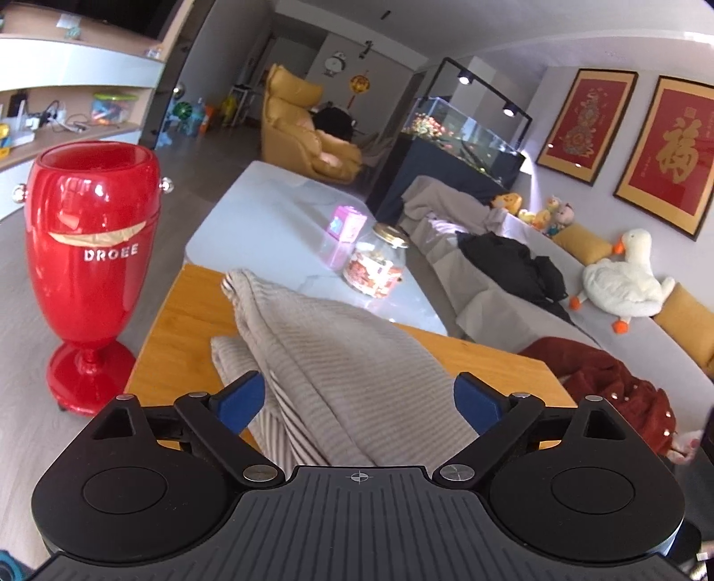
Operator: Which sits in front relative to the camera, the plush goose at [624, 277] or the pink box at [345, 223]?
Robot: That would be the pink box.
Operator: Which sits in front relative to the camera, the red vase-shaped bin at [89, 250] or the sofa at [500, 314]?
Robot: That would be the red vase-shaped bin.
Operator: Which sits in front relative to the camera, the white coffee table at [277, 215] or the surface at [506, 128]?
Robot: That would be the white coffee table at [277, 215].
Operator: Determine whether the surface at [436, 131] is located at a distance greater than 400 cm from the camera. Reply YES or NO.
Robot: NO
